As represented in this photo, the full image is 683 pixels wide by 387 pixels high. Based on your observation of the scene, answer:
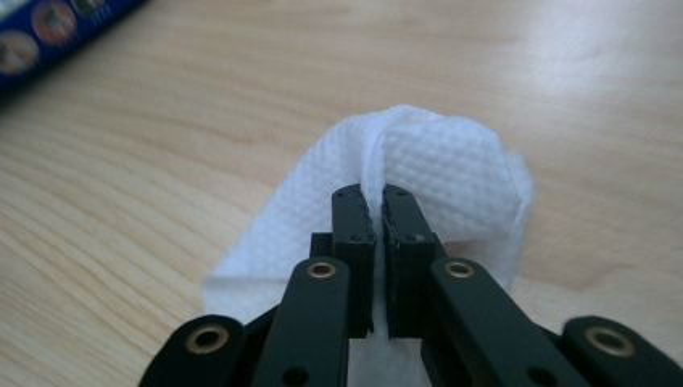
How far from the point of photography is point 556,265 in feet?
0.350

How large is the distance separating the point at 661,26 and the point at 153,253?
0.230 m

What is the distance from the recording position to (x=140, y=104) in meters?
0.169

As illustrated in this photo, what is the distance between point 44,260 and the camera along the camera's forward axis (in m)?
0.130

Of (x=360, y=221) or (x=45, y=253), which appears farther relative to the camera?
(x=45, y=253)

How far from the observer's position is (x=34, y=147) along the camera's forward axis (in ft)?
0.532

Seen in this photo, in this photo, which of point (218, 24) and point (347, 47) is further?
point (218, 24)

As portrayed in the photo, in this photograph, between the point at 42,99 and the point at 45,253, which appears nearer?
the point at 45,253

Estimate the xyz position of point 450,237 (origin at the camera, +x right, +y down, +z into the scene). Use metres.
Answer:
(0.030, 0.012, 0.096)

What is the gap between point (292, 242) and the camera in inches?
4.02

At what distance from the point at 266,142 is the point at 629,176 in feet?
0.437

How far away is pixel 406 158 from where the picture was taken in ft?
0.345

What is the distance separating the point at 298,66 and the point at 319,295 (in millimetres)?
134

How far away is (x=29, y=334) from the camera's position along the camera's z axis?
116 millimetres

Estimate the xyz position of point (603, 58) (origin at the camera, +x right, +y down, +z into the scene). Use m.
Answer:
(0.112, -0.057, 0.148)

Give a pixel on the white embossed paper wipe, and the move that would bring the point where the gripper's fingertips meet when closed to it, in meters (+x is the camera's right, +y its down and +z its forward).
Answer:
(435, 173), offset (0.019, -0.012, -0.010)

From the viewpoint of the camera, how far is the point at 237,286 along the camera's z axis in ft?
0.316

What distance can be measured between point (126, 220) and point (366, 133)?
0.098 m
